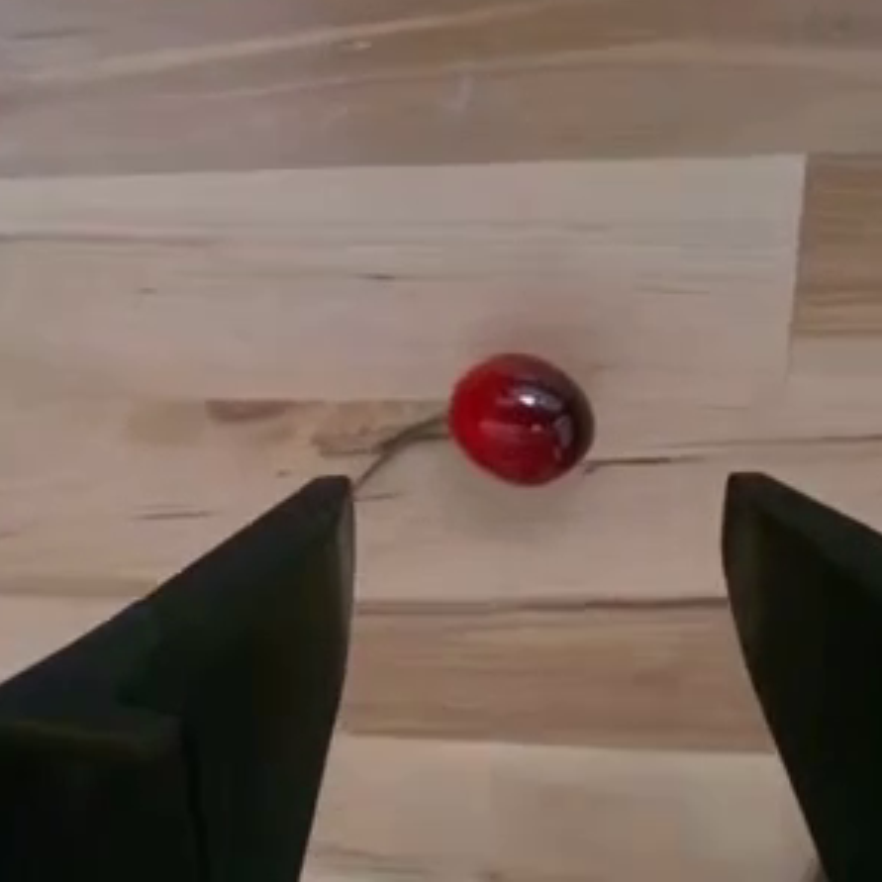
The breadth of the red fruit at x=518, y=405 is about 23mm.
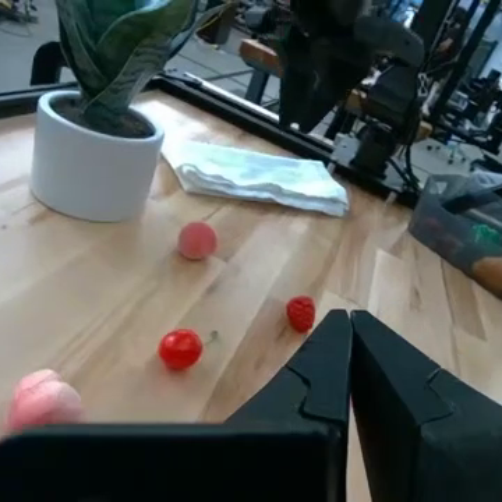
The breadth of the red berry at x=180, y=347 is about 24mm.
